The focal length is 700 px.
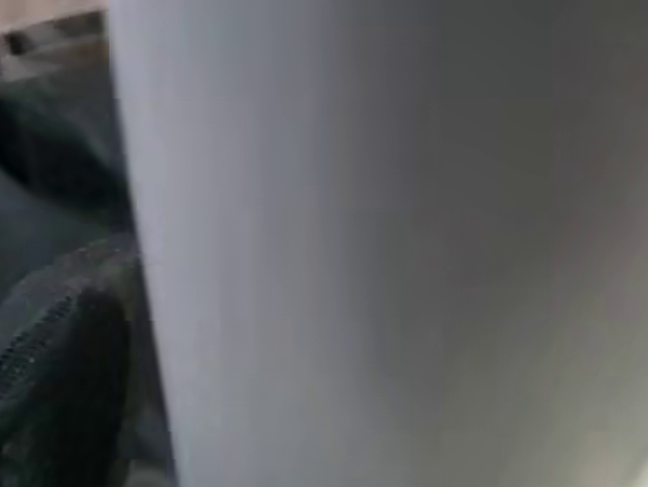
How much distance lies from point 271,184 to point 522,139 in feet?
0.06

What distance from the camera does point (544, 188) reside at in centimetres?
4.6

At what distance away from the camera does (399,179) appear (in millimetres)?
46

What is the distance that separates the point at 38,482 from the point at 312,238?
0.131 feet

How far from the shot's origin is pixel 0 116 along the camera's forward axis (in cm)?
17.0

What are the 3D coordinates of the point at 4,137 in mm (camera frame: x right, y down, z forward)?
(-80, -27, 174)

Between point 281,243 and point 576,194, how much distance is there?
2.1 centimetres

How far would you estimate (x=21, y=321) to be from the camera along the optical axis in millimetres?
73

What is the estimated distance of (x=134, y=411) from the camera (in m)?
0.09

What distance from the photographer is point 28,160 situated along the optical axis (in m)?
0.17

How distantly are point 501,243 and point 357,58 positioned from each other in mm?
17

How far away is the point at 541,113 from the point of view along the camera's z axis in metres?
0.04

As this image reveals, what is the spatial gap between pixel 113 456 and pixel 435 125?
5.8 centimetres

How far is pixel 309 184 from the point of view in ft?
0.15

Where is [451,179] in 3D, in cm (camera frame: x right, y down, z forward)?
(0.8, -0.4, 4.6)

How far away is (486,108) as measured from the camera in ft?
0.14

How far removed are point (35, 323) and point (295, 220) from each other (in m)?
0.04

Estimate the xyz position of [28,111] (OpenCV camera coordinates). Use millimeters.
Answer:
(-71, -32, 167)
